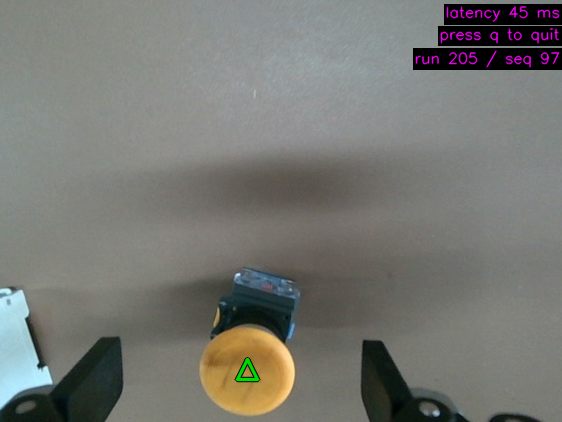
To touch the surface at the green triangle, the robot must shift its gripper 0.0 inches right, 0.3 inches down and 0.0 inches back.
